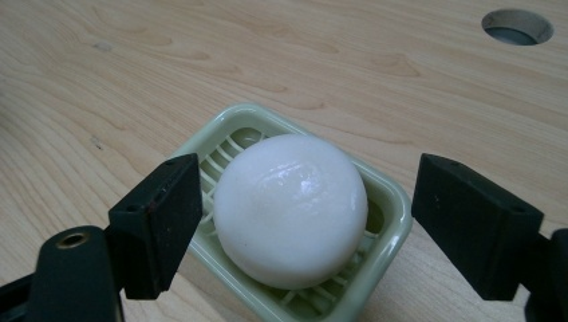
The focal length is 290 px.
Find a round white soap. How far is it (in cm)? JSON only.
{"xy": [291, 209], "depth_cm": 11.4}
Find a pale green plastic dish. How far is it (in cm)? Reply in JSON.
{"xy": [247, 124], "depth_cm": 17.8}
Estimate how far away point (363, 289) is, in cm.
11.5
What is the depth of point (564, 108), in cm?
18.7
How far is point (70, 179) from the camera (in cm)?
20.1
